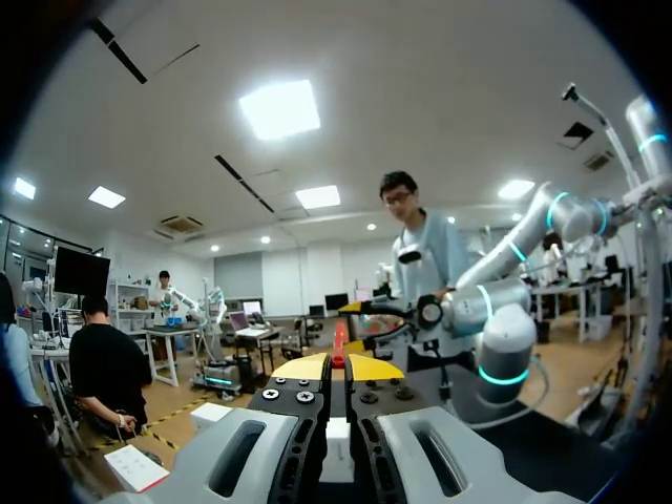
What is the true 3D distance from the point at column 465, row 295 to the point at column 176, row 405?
2.67 meters
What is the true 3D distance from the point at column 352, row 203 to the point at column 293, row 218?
1.16 meters
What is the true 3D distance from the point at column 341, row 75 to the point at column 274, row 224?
3.10 meters
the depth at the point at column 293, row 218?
4.05 meters
